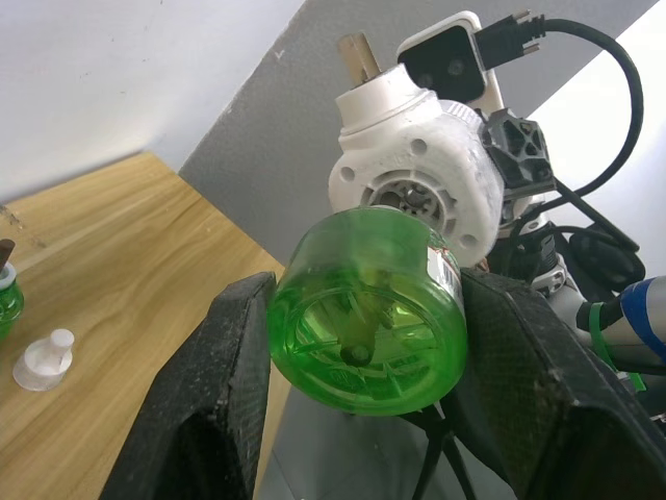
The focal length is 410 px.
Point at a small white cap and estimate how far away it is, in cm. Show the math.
Location: (43, 359)
Endpoints: (28, 345), (64, 373)
Span in pixels = √((64 − 28)² + (373 − 345)²) = 46 px
Physical span ≈ 2.7 cm
Depth = focal length × physical span ÷ span in pixels = 410 × 2.7 ÷ 46 = 24.1 cm
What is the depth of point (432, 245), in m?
0.095
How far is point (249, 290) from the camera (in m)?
0.087
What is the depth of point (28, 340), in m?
0.270
